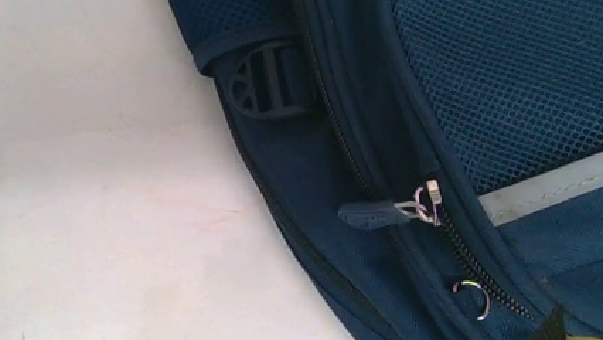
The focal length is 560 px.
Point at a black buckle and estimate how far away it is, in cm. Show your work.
Position in the image: (272, 87)
Opposite edges: (262, 44), (277, 119)
Apparent size = √((277 - 262)² + (119 - 44)²) = 76 px
True size ≈ 3.3 cm
Distance from the camera = focal length · true size / apparent size = 560 · 3.3 / 76 = 24.3 cm
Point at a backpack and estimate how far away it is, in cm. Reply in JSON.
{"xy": [445, 19], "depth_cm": 17.9}
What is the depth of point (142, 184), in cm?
25.4
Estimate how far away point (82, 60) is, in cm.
26.4
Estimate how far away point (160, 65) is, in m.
0.265
